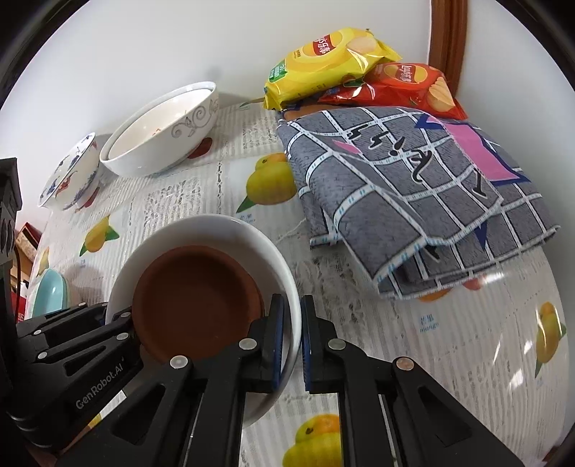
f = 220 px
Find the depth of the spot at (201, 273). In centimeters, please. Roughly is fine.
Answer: 12
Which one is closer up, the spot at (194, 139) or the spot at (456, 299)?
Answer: spot at (456, 299)
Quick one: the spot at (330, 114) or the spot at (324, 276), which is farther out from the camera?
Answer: spot at (330, 114)
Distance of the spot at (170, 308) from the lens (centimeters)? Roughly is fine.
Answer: 11
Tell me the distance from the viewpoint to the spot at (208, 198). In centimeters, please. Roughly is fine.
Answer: 21
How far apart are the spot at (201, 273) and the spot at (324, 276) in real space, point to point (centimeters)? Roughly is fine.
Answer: 9
